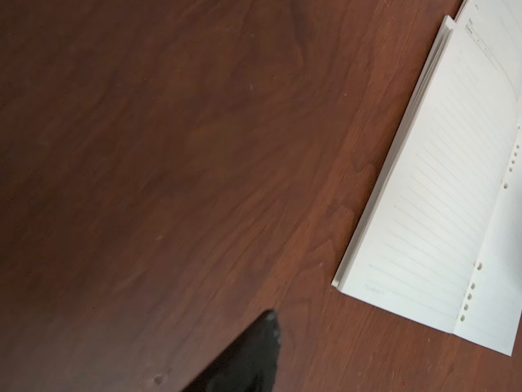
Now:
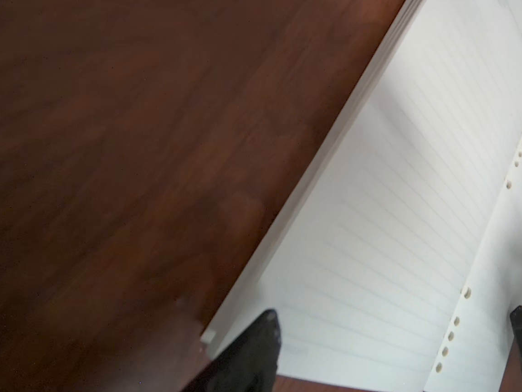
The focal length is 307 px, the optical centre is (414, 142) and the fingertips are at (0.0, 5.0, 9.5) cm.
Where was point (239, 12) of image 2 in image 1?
[336, 111]
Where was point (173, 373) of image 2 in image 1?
[321, 301]
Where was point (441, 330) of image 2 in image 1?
[462, 291]
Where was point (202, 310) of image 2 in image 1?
[331, 269]
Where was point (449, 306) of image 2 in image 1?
[466, 274]
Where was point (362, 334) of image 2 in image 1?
[413, 287]
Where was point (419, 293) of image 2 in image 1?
[446, 264]
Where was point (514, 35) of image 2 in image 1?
[501, 74]
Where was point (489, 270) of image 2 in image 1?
[495, 249]
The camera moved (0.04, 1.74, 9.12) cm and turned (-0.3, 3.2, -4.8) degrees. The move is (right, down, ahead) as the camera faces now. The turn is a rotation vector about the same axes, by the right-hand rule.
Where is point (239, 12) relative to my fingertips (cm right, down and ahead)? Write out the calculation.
Same point in image 1: (336, 111)
Lens distortion: small
Without the rotation = (336, 111) rotated by (0.3, -3.2, 4.8) degrees = (320, 102)
Parallax in y = 102 - 12 = 90 px
Pixels from centre = 102 - 142 = -40 px
Depth = (focal length * move down - pixels from centre * move ahead) / parallax = (307 * 1.74 - (-40) * 9.12) / 90 = (534.18 - (-364.8)) / 90 = 898.98 / 90 = 10.0 cm
Right of the camera ~ -5.7 cm
Down from the camera ~ -4.0 cm
Offset = (right, down, depth) - fingertips = (-5.7, -4.0, 10.0) - (0.0, 5.0, 9.5) = (-5.7, -9.0, 0.5) cm
If I closed now, would that point be between the fingertips? no
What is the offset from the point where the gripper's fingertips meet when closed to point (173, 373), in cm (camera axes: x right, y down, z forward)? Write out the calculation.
Same point in image 1: (321, 301)
Lens distortion: small
Without the rotation = (321, 301) rotated by (0.3, -3.2, 4.8) degrees = (289, 293)
Parallax in x = 289 - 173 = 116 px
Pixels from centre = 289 - 414 = -125 px
Depth = (focal length * move right - pixels from centre * move ahead) / parallax = (307 * 0.04 - (-125) * 9.12) / 116 = (12.28 - (-1140)) / 116 = 1152.28 / 116 = 9.9 cm
Right of the camera ~ -7.8 cm
Down from the camera ~ 7.0 cm
Offset = (right, down, depth) - fingertips = (-7.8, 7.0, 9.9) - (0.0, 5.0, 9.5) = (-7.8, 2.0, 0.4) cm
If I closed now, would that point be between the fingertips? no
